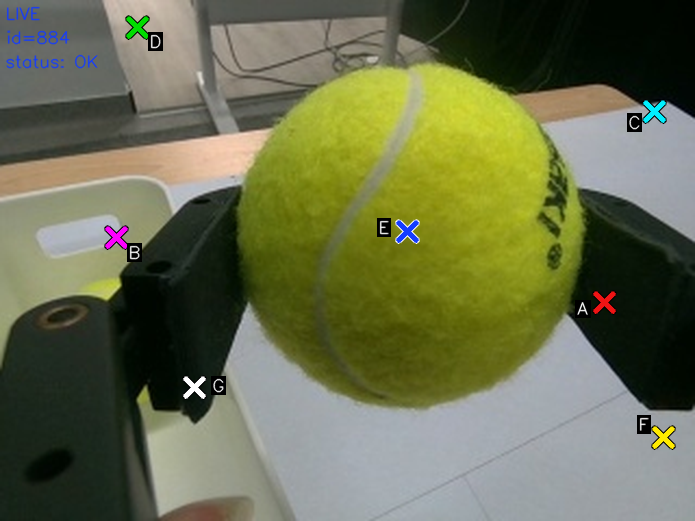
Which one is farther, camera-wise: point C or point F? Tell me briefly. Point C is deeper.
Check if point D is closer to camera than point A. No
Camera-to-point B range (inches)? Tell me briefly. Maybe 13.8 inches.
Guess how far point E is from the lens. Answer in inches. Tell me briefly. Around 3.0 inches.
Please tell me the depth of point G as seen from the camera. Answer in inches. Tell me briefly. About 3.2 inches.
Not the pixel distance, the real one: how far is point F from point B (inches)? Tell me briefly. Just about 15.4 inches.
